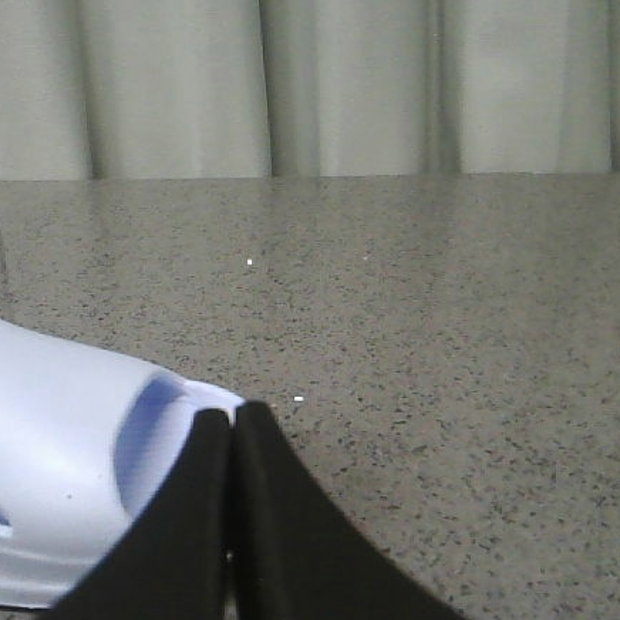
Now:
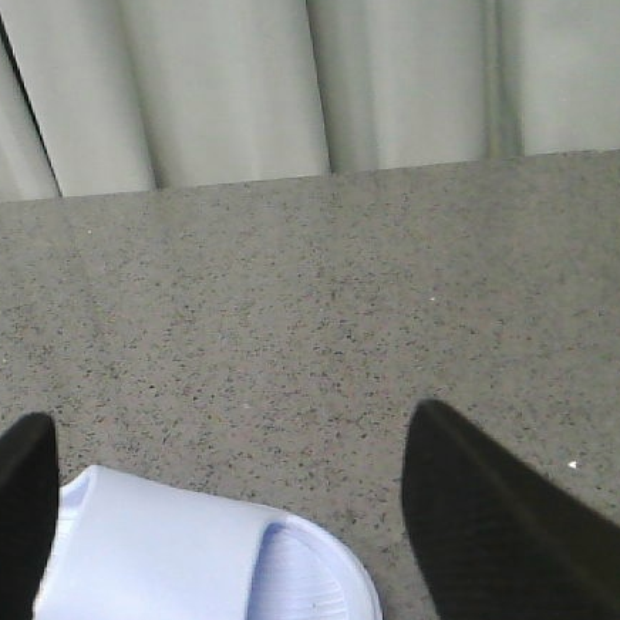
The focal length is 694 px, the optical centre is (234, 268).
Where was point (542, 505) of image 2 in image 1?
on the gripper
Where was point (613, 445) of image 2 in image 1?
[548, 362]
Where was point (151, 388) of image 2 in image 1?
[53, 311]
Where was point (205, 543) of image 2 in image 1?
[82, 371]
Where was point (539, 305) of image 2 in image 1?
[473, 265]
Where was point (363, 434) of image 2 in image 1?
[281, 349]
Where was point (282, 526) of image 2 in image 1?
[177, 388]
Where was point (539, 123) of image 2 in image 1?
[477, 142]
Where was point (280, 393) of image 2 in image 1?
[196, 317]
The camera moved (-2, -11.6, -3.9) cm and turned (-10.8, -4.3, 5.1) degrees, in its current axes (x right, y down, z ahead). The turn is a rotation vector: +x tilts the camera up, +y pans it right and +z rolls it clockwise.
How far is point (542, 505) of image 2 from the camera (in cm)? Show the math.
Match in image 1: it moves with the camera, so can't triangulate
Depth ≈ 8.1 cm
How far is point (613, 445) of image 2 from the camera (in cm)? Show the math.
Match in image 1: (548, 362)
Lens distortion: small
Without the rotation = (548, 362) rotated by (10.8, 4.3, -5.1) degrees = (613, 200)
Disparity in y = 200 - 445 = -245 px
Pixels from centre = 200 - 268 = -68 px
Depth = (focal length × move down - pixels from centre × move ahead) / disparity = (694 × (-11.6) - (-68) × (-3.9)) / (-245) = (-8050.4 - 265.2) / (-245) = -8315.6 / (-245) = 33.9 cm
